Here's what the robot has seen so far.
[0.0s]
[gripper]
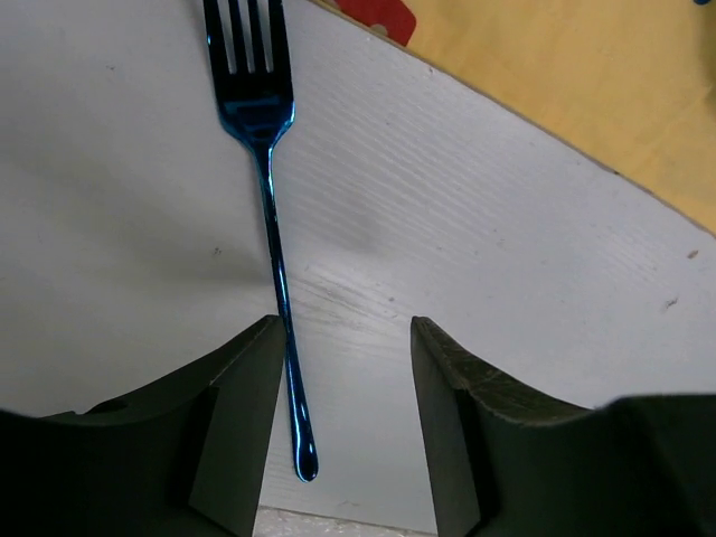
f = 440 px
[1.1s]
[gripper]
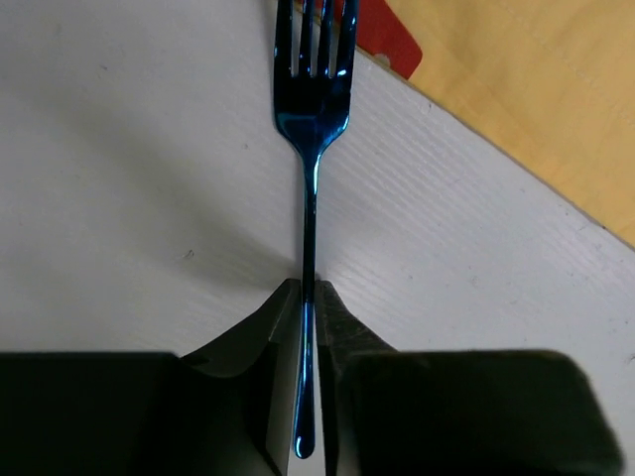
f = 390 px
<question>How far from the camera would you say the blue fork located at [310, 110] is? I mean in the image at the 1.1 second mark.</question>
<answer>Looks like 11.7 centimeters.</answer>
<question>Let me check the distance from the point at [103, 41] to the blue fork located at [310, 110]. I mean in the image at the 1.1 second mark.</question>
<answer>They're about 6.0 centimeters apart.</answer>
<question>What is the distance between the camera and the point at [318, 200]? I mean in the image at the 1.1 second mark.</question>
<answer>13.5 centimeters or so.</answer>
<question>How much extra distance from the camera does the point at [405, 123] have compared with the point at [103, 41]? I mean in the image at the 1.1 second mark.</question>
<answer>by 2.1 centimeters</answer>
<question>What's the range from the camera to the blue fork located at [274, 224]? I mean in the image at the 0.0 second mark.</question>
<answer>15.2 centimeters or so.</answer>
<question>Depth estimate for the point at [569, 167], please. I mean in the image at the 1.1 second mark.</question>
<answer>I'd estimate 14.0 centimeters.</answer>
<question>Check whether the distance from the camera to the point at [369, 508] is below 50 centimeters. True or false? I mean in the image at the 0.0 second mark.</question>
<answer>True</answer>
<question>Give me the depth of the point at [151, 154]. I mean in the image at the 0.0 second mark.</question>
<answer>Roughly 13.6 centimeters.</answer>
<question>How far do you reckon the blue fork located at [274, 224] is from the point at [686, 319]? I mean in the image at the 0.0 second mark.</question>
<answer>My estimate is 22.0 centimeters.</answer>
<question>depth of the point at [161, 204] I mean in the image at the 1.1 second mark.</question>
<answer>The point at [161, 204] sits about 12.9 centimeters away.</answer>
